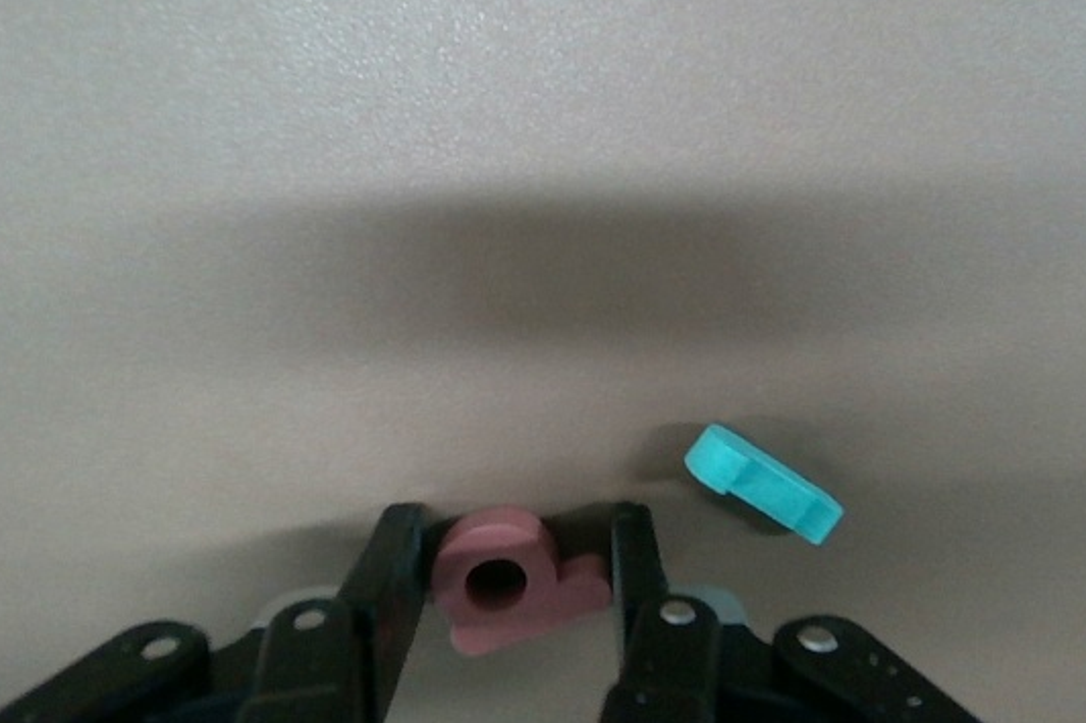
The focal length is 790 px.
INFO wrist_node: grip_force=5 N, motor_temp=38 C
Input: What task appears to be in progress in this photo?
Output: A black gripper appears to be picking up or holding a small pink piece between its fingers.
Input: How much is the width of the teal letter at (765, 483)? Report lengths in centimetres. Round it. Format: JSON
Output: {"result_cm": 1}
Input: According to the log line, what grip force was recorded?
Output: 5 N
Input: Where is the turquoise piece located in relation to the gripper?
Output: The turquoise piece lies on the plain surface to the right of the gripper's fingertips.
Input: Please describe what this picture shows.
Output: The picture shows a black two-fingered gripper with a pink piece containing a round hole between its fingers, above a plain greyish-beige surface on which a turquoise piece rests.
